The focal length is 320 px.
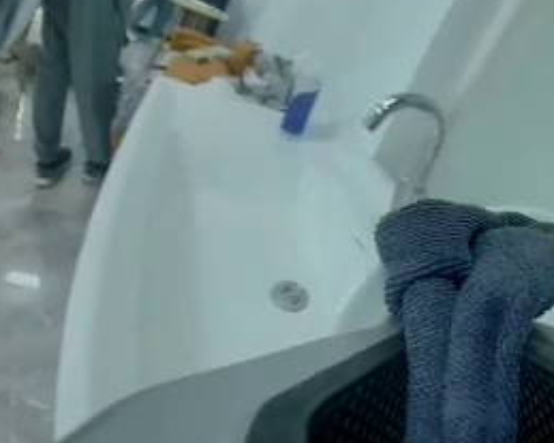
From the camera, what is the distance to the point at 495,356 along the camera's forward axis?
0.068m

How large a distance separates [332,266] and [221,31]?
4.012 meters

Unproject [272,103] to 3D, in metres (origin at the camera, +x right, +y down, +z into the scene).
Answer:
(-0.042, -0.512, 1.450)

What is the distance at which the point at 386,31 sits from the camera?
2.605 ft

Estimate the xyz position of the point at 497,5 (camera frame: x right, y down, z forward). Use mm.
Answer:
(494, -544, 554)

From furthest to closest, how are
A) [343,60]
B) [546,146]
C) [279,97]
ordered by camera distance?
[279,97]
[343,60]
[546,146]

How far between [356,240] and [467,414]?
0.532m

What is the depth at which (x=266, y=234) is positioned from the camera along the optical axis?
2.320ft

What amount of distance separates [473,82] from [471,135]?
15.3 cm

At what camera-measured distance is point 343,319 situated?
0.547 m

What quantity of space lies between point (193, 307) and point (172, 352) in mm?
93

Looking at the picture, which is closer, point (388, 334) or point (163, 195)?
point (388, 334)

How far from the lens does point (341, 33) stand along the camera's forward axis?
1076mm

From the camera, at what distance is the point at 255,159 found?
797 mm

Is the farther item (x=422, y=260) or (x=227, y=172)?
(x=227, y=172)

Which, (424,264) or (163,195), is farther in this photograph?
(163,195)

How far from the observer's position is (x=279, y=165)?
0.798 meters

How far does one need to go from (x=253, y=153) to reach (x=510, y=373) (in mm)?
770

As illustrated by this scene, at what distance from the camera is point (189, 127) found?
2.479ft

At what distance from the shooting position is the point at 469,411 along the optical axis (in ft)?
0.218

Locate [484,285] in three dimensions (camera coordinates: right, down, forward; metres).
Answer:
(0.052, 0.020, 0.074)

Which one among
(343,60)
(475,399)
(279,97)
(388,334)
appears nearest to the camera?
(475,399)

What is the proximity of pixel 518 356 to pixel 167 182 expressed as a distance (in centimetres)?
60.6
